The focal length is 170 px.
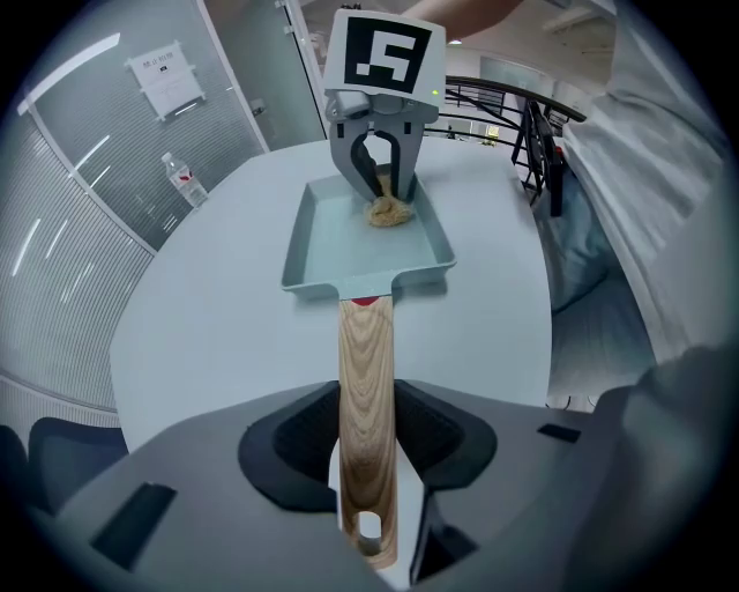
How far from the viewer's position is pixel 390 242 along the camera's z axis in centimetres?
19.1

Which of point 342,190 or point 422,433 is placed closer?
point 422,433

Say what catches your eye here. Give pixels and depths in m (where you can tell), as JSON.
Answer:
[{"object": "tan fibre scrubber", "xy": [387, 208], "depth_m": 0.196}, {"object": "pale blue-grey rectangular pan", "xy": [345, 243], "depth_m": 0.200}, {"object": "water bottle", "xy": [186, 178]}]

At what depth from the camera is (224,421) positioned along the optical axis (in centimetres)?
11.7

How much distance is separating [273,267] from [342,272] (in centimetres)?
9.8

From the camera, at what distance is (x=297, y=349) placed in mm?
152

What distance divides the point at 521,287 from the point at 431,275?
0.102m

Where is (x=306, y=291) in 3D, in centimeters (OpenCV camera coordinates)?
(-5.6, -0.4, 15.9)

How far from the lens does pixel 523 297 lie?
0.140 metres

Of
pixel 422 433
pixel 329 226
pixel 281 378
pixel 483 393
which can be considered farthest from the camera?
pixel 329 226

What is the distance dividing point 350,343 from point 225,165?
1.350m

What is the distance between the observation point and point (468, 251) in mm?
175

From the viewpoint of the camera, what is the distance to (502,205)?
20.2 cm

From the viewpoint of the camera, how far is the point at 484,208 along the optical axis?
0.202m

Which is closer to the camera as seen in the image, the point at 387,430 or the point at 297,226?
the point at 387,430

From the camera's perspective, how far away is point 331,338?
0.153m

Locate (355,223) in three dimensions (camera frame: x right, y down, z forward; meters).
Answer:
(-0.015, -0.093, 0.214)

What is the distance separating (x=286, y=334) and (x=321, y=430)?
107 millimetres
